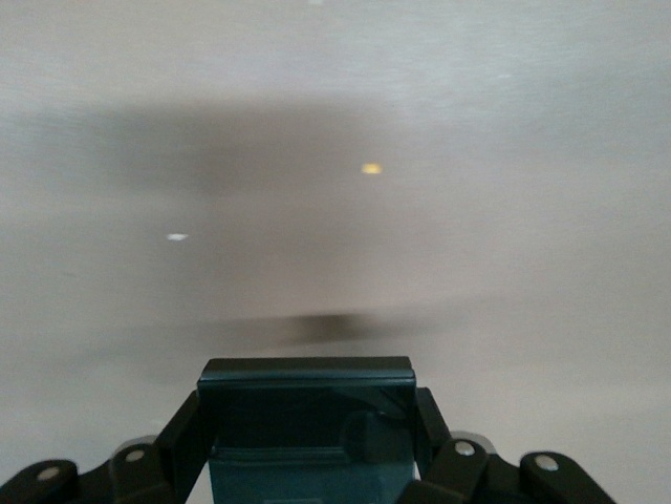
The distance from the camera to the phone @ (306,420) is 14 centimeters.
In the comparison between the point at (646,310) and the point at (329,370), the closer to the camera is the point at (329,370).
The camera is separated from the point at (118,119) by 15 centimeters.
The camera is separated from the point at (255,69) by 15 centimeters.
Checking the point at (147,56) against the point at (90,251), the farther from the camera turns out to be the point at (90,251).
